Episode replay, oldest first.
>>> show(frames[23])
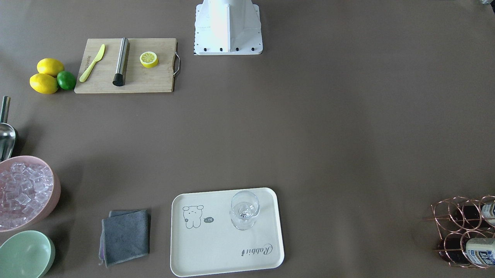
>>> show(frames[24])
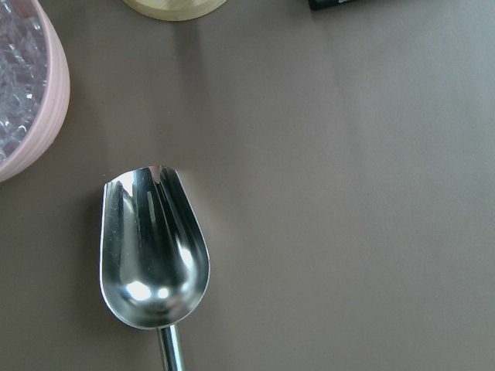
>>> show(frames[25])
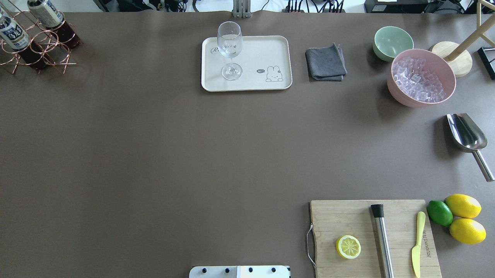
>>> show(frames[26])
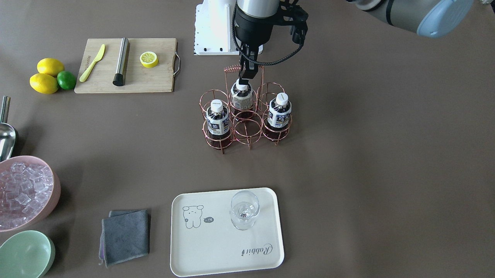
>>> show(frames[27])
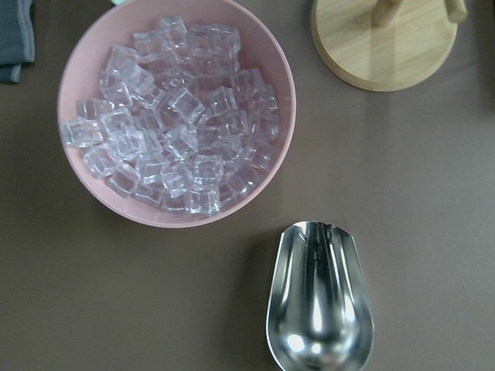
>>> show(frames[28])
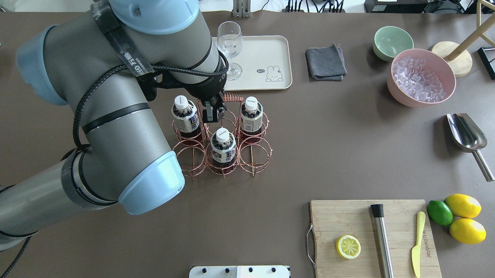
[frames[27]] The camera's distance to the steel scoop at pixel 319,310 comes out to 35 centimeters.
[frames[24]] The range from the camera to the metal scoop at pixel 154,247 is 34 centimeters.
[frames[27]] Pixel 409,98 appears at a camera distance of 38 centimeters.
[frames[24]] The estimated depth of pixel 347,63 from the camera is 36 centimeters.
